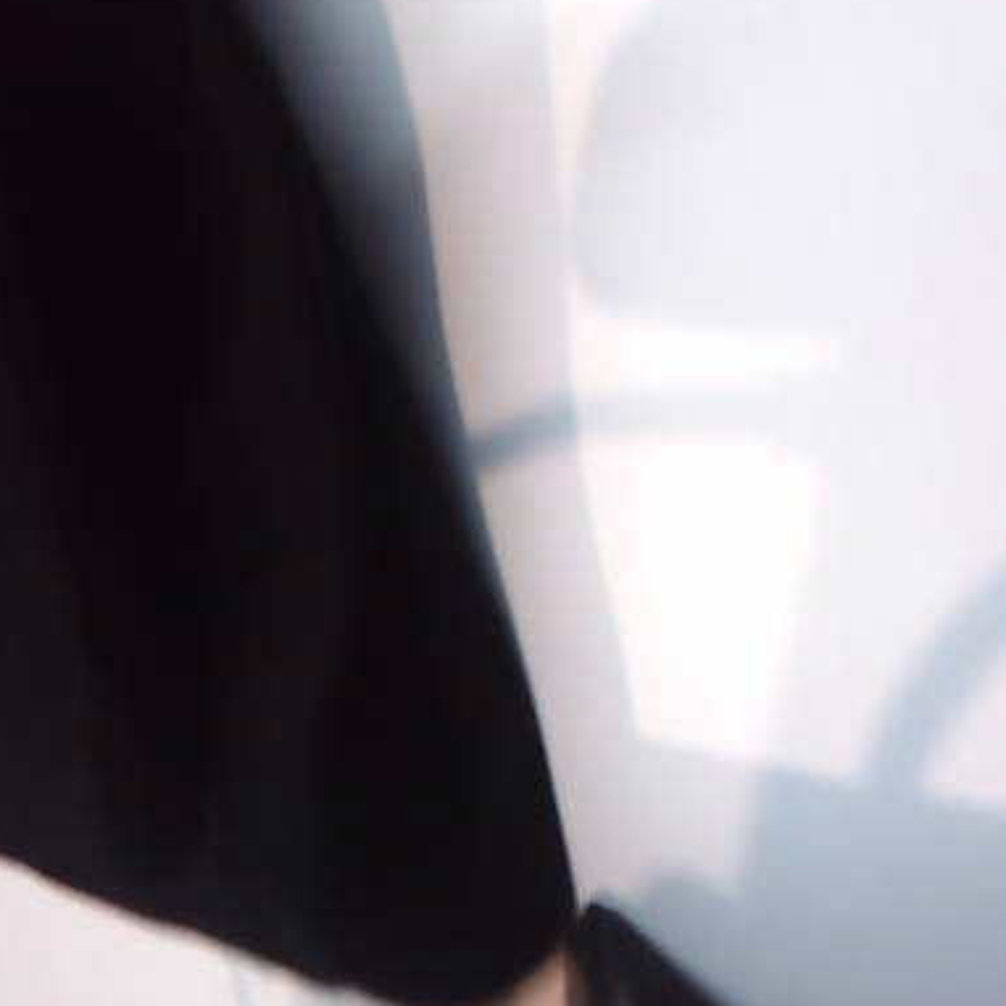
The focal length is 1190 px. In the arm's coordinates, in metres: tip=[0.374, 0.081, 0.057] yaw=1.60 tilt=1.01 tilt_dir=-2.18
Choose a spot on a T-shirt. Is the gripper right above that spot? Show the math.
T-shirt: pixel (417, 894)
Where the gripper would land: (534, 875)
Gap right in the image: about -0.012 m
Gap up in the image: about -0.005 m
Image right, in the arm's axes = (cos(yaw), sin(yaw)) = (cos(1.60), sin(1.60)) = (-0.029, 1.000)
Image up, in the arm's axes = (-sin(yaw), cos(yaw)) = (-1.000, -0.029)
Move = gap right * image right + gap up * image up = -0.012 * (-0.029, 1.000) + (-0.005) * (-1.000, -0.029) = (0.005, -0.012) m
Target = tip + move = (0.374, 0.081) + (0.005, -0.012) = (0.379, 0.069) m
Length of the move = sqrt(0.005^2 + (-0.012)^2) = 0.013 m
Lined up (within 0.02 m)? 0.013 < 0.02, so yes
